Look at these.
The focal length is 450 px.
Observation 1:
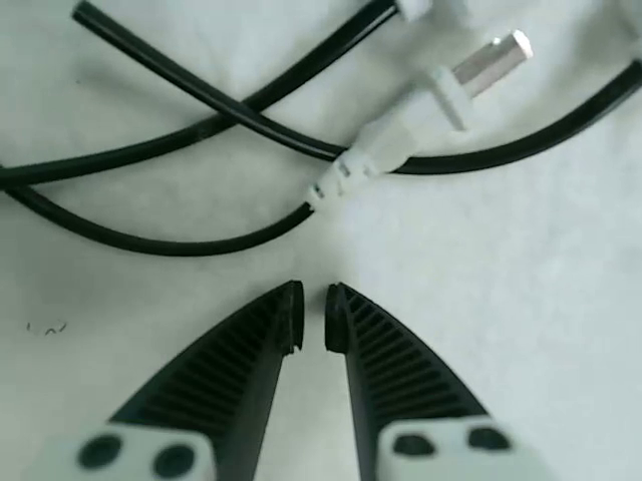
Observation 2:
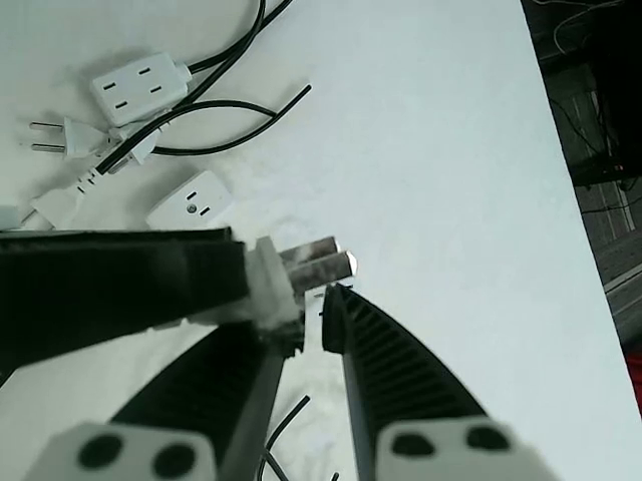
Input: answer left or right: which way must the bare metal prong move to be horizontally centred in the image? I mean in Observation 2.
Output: Right.
